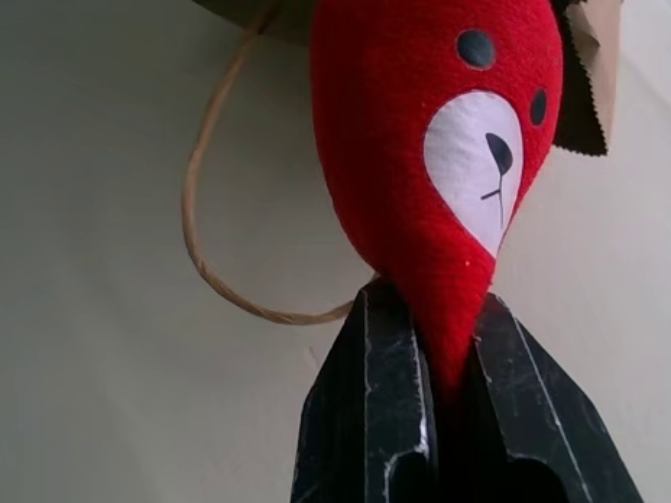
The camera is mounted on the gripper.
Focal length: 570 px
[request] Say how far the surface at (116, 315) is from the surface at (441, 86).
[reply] The distance separating the surface at (116, 315) and the surface at (441, 86) is roughly 6.2 inches.
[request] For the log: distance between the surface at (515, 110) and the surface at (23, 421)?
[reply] The estimated distance from the surface at (23, 421) to the surface at (515, 110) is 7.2 inches.
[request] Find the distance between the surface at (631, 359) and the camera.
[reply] From the lens, the surface at (631, 359) is about 8.3 inches away.
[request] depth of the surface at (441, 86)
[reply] The range from the camera to the surface at (441, 86) is 3.1 inches.
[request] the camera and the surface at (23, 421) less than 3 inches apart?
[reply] no
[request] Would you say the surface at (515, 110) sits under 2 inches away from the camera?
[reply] no
